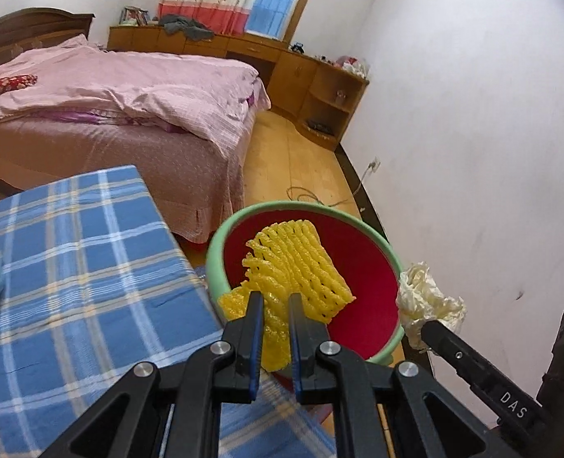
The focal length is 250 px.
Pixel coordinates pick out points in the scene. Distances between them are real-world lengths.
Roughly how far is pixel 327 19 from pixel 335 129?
1.625 m

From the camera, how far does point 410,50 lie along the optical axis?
1320 millimetres

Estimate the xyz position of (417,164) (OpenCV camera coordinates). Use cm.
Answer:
(72.5, -34.8, 118.9)

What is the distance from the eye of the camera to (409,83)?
1.318m

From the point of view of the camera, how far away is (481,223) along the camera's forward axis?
738 millimetres

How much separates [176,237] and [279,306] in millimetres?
873

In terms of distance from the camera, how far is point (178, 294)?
22.2 centimetres

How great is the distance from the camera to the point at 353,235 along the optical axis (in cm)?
36.5

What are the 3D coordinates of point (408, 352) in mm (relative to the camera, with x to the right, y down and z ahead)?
(550, 530, 904)

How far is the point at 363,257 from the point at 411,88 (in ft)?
4.969

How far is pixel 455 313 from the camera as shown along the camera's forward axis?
0.521ft

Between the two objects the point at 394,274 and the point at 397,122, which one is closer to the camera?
the point at 394,274

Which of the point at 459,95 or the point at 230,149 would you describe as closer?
the point at 230,149

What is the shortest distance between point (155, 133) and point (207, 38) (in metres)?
2.521

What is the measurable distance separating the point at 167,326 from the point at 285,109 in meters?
2.933

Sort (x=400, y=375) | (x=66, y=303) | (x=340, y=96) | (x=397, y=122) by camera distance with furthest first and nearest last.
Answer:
(x=340, y=96), (x=397, y=122), (x=66, y=303), (x=400, y=375)

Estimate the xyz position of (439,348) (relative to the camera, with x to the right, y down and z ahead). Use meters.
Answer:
(0.112, 0.083, 0.138)

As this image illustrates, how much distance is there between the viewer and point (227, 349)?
72mm

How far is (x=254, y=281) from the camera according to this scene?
0.422 feet

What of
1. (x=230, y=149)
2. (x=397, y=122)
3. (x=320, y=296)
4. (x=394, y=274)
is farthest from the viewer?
(x=397, y=122)

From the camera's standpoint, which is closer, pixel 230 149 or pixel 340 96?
pixel 230 149

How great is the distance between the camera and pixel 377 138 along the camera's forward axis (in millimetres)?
1645

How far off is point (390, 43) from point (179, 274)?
2369 millimetres
